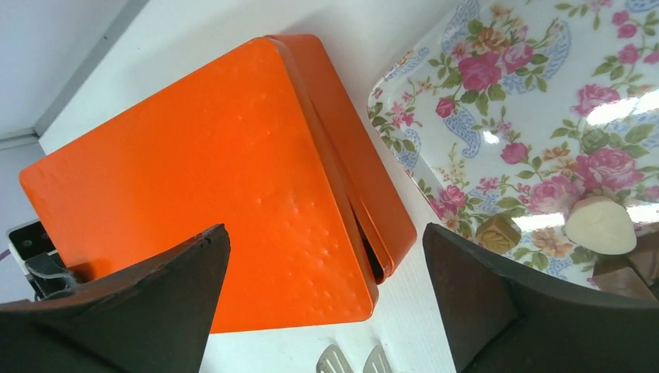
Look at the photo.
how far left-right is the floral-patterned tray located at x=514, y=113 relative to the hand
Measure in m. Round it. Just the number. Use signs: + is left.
-0.12
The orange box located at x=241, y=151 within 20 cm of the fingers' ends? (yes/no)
Yes
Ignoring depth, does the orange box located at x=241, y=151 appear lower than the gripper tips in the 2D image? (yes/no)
No
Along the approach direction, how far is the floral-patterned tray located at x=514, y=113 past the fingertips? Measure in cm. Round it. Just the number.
9
